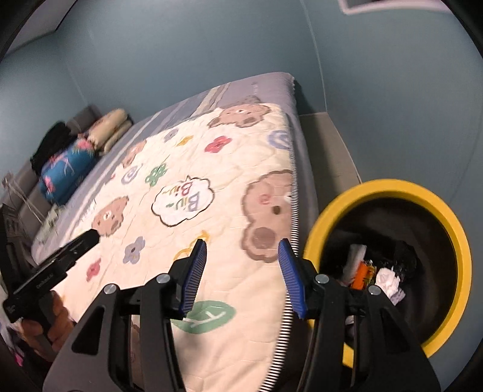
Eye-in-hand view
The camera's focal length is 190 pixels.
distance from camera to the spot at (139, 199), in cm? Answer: Approximately 51 centimetres.
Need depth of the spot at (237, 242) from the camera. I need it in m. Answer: Close to 0.28 metres.
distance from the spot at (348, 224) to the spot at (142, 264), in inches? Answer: They're about 15 inches apart.
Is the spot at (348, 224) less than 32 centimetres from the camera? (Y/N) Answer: Y
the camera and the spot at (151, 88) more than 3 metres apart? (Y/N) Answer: N
